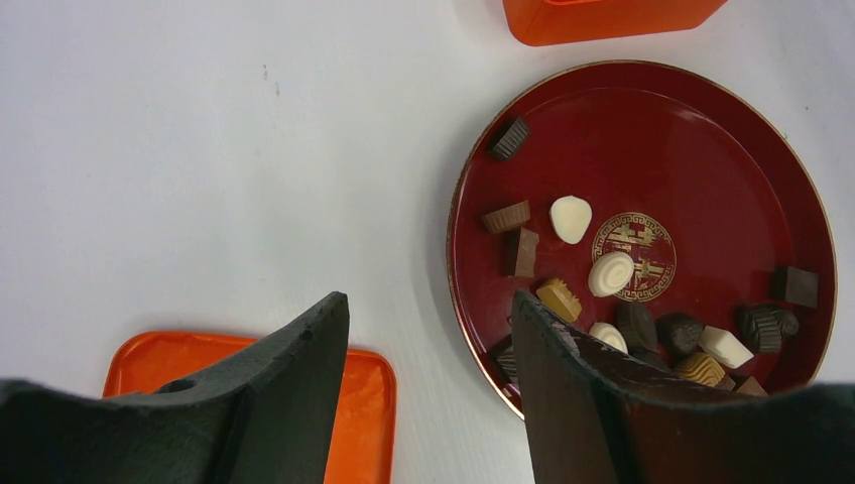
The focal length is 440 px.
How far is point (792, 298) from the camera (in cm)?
32.9
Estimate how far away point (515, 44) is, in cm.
35.5
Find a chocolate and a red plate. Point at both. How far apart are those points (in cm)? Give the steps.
Chocolate: at (571, 219), depth ≈ 31.7 cm
Red plate: at (706, 131), depth ≈ 36.2 cm
Gap across the image ≈ 14.9 cm
Depth gap = 36.2 − 31.7 = 4.5 cm
Distance = √(gap across the image² + depth gap²) = √(14.9² + 4.5²) = 15.6 cm
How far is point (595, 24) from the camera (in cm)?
34.4
